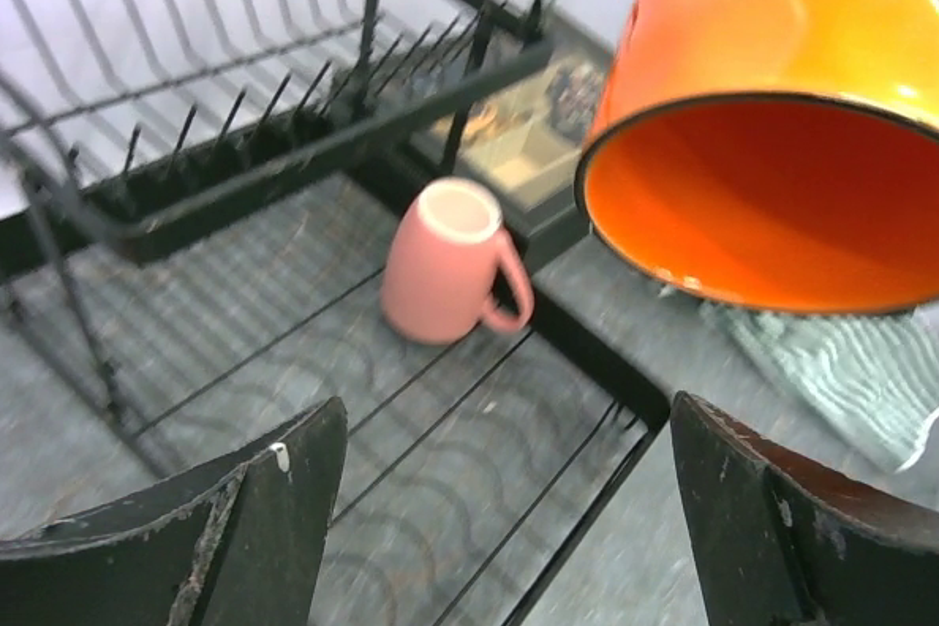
Operator: Would light from a torch held at the pink mug near (451, 241) have to travel left or right across the picture to reach the orange mug near (799, 149)?
Robot: right
Operator: To crop the orange mug near (799, 149) out of this picture while leaving the pink mug near (451, 241) in, which edge, left or right, should the crop come from?
Robot: right
Operator: If the orange mug near (799, 149) and the pink mug near (451, 241) swapped places, would the orange mug near (799, 149) end up farther from the camera than it is now?
Robot: yes
